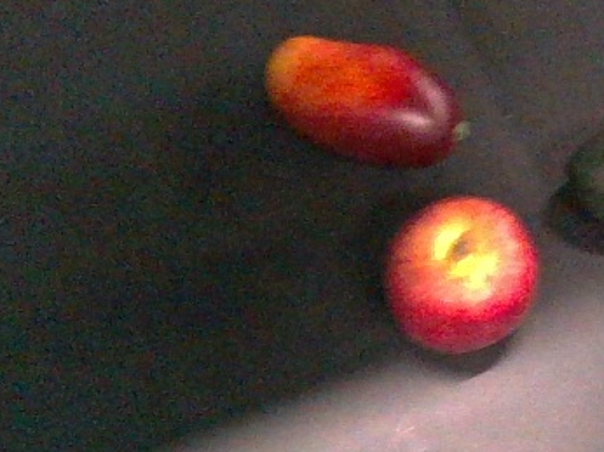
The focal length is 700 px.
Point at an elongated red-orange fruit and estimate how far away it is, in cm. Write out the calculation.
Pixel: (367, 103)
Opposite edges: (267, 88), (459, 116)
Size in pixels = sqrt((459 - 267)^2 + (116 - 88)^2) = 194 px
Real size ≈ 11.8 cm
Depth = focal length * real size / size in pixels = 700 * 11.8 / 194 = 42.6 cm
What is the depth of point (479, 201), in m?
0.35
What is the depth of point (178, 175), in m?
0.43
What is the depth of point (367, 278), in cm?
40.0
